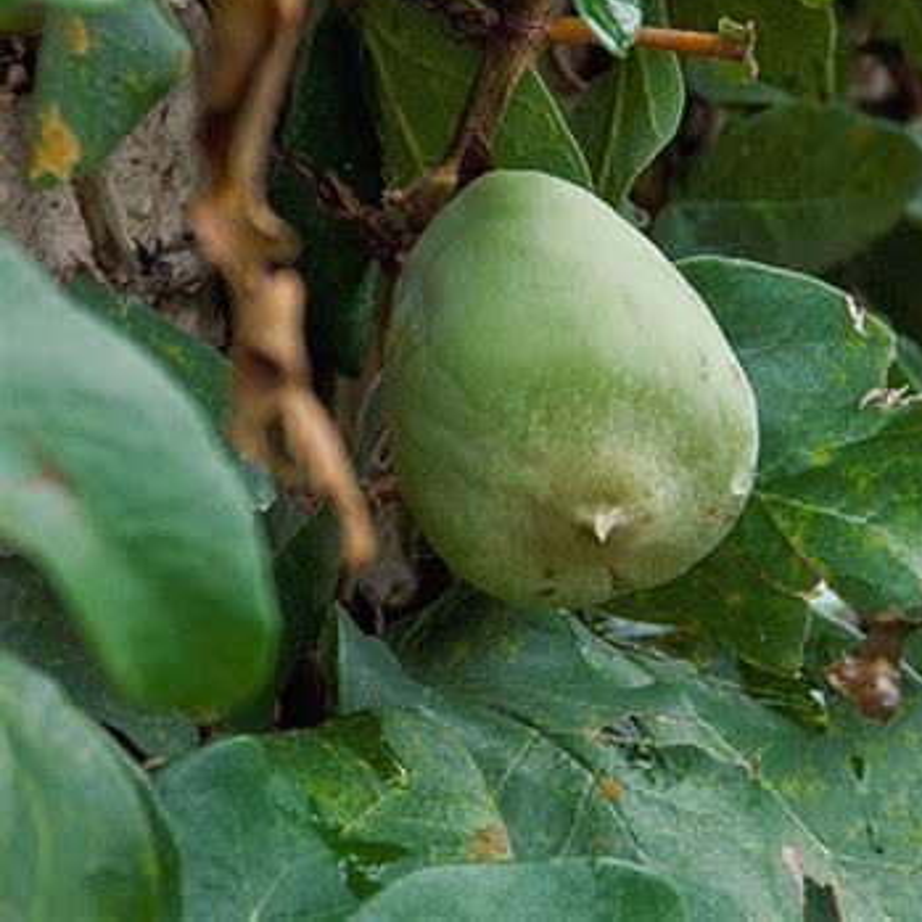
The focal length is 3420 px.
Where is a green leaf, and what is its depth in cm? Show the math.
Pixel: (838, 482)
Edge pixels: (775, 270), (870, 614)
Size in the image = √((870 − 775)² + (614 − 270)²) = 357 px
True size ≈ 5.3 cm
Depth = focal length × true size / size in the image = 3420 × 5.3 / 357 = 50.8 cm
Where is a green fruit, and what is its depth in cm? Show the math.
Pixel: (561, 400)
Edge pixels: (476, 183), (635, 585)
Size in the image = √((635 − 476)² + (585 − 183)²) = 432 px
True size ≈ 5.4 cm
Depth = focal length × true size / size in the image = 3420 × 5.4 / 432 = 42.8 cm
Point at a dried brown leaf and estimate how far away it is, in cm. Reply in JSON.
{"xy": [241, 173], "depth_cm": 34.6}
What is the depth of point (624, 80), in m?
0.513
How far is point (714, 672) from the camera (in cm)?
51.2
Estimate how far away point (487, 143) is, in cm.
48.1
